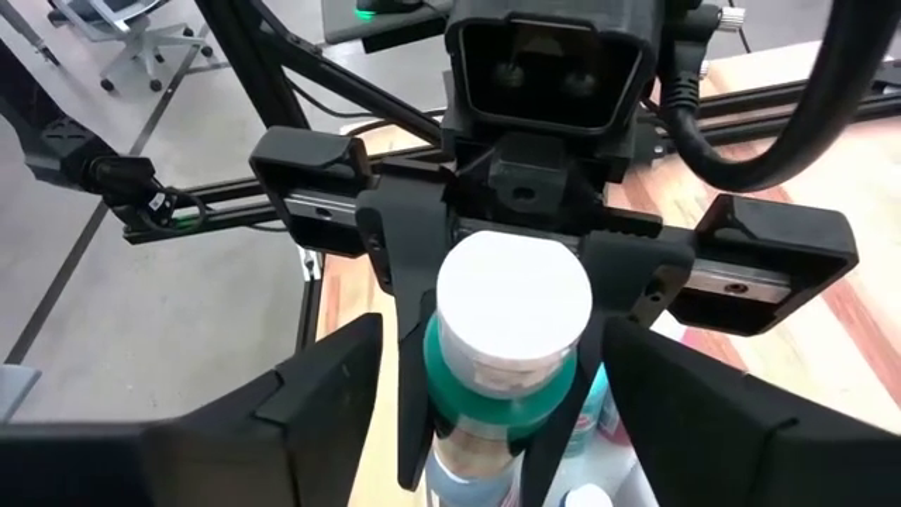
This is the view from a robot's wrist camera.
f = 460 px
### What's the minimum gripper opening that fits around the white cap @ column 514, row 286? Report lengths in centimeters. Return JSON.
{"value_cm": 2.5}

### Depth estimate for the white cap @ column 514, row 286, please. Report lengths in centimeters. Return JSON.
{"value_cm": 7.8}

